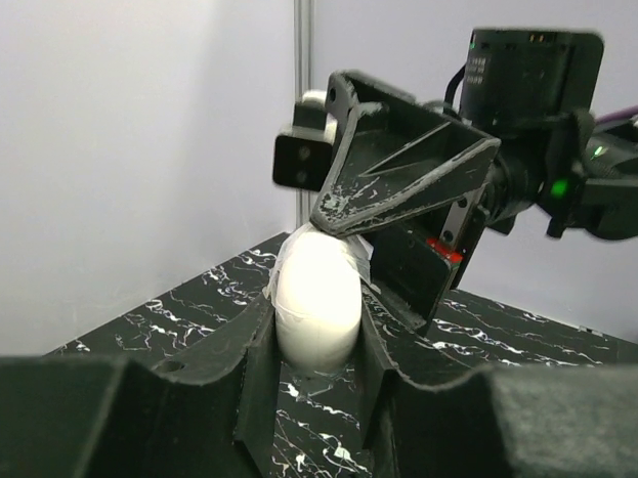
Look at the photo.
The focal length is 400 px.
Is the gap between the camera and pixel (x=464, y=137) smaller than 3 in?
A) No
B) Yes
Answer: A
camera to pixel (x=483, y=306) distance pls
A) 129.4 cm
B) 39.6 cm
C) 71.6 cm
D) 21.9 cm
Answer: C
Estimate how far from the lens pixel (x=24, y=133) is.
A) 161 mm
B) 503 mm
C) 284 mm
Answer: B
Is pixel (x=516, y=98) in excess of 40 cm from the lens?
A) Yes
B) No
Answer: B
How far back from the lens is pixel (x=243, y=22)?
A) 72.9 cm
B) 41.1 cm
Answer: A
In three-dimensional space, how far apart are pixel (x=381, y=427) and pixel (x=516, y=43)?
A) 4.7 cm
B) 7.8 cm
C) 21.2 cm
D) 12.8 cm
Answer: C
